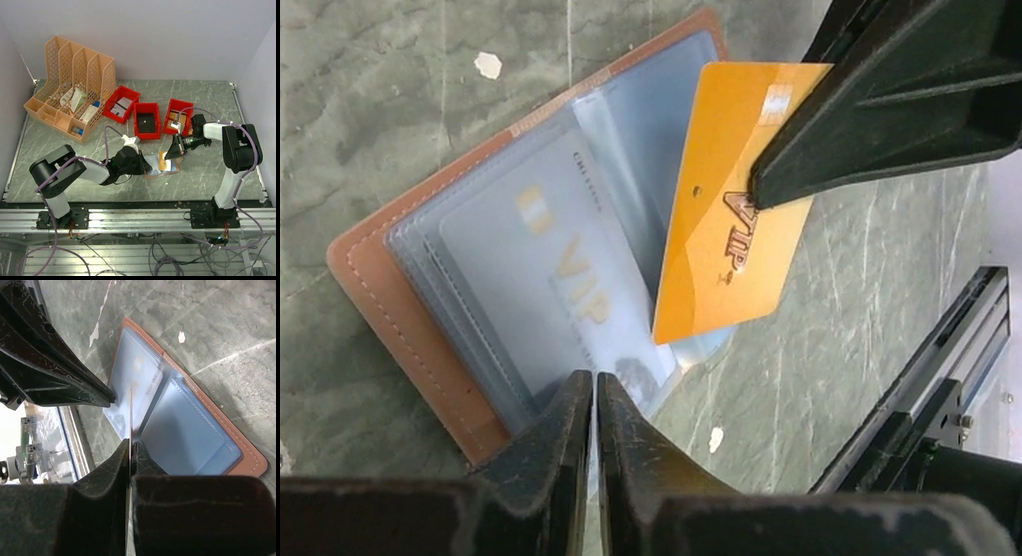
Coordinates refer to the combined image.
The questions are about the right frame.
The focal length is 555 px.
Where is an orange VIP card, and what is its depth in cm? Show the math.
Location: (726, 215)
Opposite edges: (720, 327), (767, 63)
Size in the image = √((767 - 720)² + (327 - 63)²) = 268 px
Real size ≈ 8.0 cm
Distance from the camera = focal length × real size / size in the image = 555 × 8.0 / 268 = 16.6 cm
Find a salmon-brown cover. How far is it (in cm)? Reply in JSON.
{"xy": [388, 307], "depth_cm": 12.4}
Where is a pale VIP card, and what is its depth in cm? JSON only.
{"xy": [557, 277], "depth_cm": 14.5}
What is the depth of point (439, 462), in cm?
14.1
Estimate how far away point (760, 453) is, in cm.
24.8
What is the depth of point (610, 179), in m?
0.16
